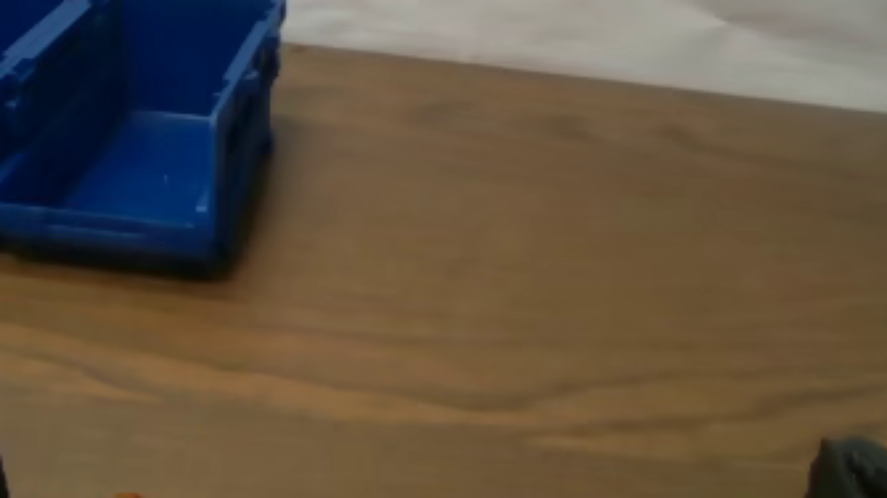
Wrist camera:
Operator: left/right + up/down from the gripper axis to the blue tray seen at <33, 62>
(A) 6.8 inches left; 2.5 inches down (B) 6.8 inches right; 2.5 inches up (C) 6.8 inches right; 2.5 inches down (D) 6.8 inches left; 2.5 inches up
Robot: (A)
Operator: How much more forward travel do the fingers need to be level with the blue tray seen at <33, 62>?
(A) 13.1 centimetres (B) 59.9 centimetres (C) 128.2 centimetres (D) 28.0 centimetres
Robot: (D)
